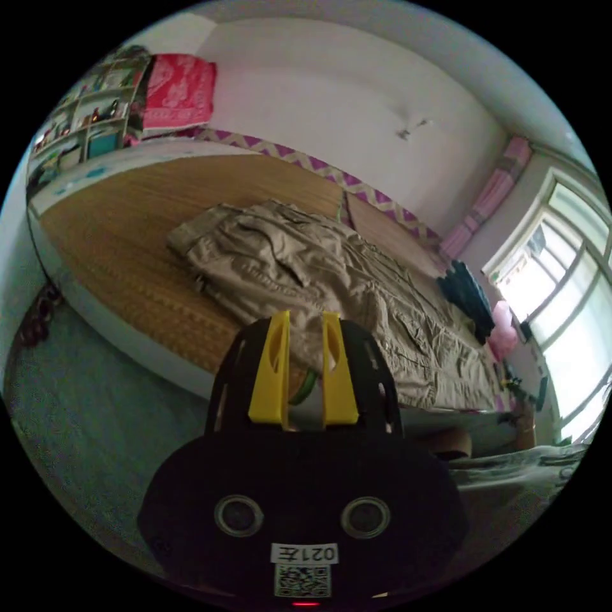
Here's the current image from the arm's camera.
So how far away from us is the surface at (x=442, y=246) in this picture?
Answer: about 185.5 centimeters
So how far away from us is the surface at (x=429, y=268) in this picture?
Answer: about 110.9 centimeters
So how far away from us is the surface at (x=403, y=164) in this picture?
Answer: about 146.1 centimeters
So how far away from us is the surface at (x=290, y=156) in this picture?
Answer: about 150.2 centimeters
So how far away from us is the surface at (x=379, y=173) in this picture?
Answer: about 159.4 centimeters
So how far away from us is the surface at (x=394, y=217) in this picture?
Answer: about 194.0 centimeters
